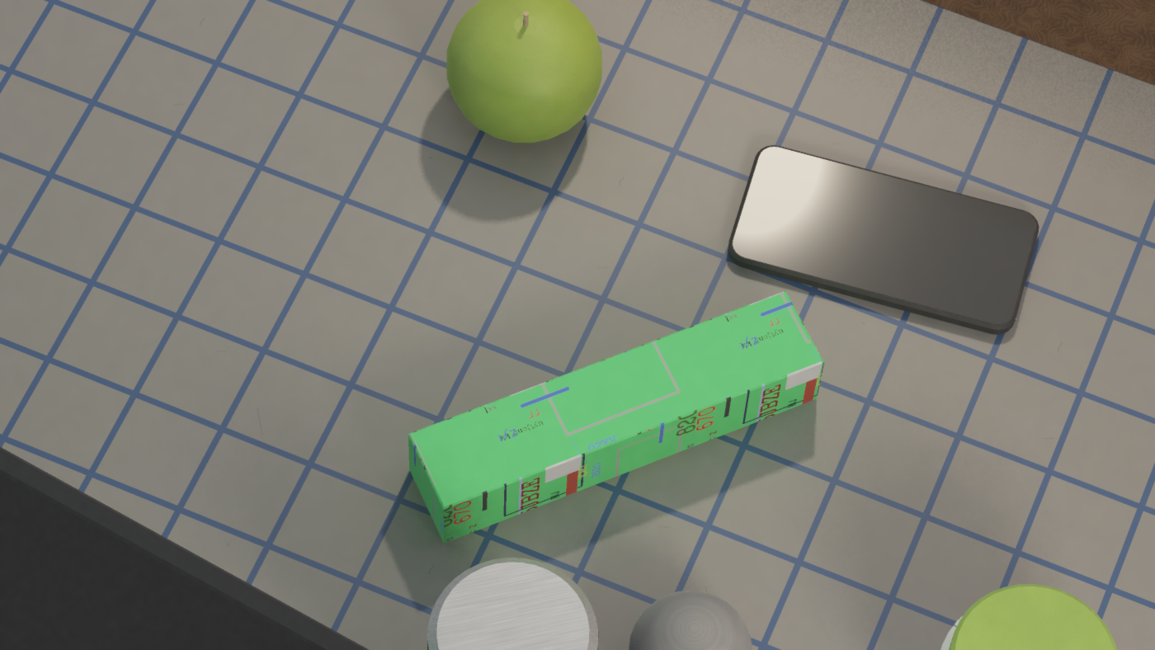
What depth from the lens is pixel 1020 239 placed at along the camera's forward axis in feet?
5.512

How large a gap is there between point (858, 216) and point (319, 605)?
335 millimetres

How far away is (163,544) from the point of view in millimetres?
1073

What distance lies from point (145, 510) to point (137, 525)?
20.98 inches

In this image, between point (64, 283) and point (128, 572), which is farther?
point (64, 283)

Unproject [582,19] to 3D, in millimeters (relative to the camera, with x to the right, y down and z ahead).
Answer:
(2, -151, 1672)

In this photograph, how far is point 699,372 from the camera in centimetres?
160.4

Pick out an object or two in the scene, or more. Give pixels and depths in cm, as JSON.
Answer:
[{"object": "phone", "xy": [883, 239], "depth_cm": 167.8}]

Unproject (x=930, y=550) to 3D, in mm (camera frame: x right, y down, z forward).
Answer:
(167, 107, 1607)

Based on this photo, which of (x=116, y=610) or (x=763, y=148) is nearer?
(x=116, y=610)

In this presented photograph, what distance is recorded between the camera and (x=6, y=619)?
1.209 meters

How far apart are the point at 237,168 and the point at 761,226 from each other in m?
0.264

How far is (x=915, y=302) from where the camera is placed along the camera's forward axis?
166.1 centimetres

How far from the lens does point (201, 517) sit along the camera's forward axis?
1603 mm

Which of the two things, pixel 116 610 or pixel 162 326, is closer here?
pixel 116 610

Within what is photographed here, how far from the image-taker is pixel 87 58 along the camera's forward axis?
1.724 metres

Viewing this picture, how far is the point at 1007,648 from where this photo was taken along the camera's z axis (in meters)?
1.475

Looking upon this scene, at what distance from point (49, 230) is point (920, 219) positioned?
17.01 inches
